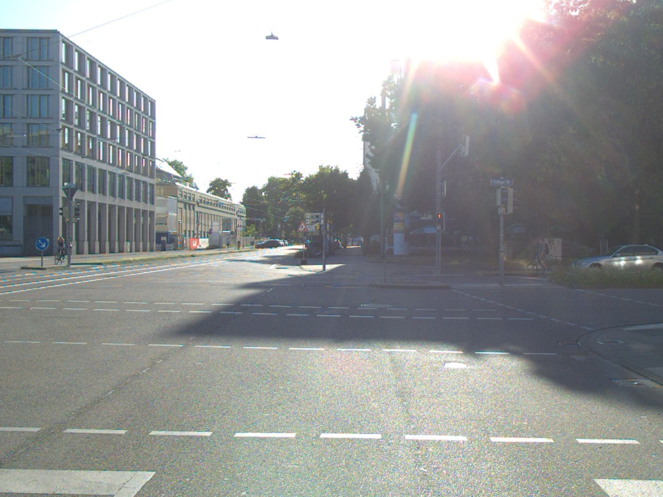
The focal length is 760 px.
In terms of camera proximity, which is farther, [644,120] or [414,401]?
[644,120]

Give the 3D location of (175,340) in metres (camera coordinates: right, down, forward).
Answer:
(-2.41, 1.36, 11.97)

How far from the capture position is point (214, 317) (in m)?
15.5

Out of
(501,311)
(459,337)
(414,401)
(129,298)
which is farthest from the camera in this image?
(129,298)

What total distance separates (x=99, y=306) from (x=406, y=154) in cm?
3083

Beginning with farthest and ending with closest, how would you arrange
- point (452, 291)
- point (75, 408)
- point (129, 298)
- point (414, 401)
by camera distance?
1. point (452, 291)
2. point (129, 298)
3. point (414, 401)
4. point (75, 408)

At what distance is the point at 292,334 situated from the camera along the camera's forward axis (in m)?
13.0

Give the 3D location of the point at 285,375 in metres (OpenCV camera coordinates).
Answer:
(-0.54, 1.43, 8.97)

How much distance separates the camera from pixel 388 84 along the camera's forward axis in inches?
2012

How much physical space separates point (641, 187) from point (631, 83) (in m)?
5.57

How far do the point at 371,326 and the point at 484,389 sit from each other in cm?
616

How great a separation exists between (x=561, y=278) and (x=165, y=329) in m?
15.7

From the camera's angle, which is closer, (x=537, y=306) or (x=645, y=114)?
(x=537, y=306)

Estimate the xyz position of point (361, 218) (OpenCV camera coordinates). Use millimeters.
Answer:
(2907, -2751, 72713)

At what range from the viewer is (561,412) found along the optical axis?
7.26m

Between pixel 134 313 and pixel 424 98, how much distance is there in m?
35.7

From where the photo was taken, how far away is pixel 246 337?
12.6m

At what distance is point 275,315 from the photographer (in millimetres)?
16281

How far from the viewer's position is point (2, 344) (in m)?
11.4

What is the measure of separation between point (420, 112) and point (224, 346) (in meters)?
36.8

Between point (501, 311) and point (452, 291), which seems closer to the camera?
point (501, 311)

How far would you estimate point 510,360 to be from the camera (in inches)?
411

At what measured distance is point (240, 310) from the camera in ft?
56.1
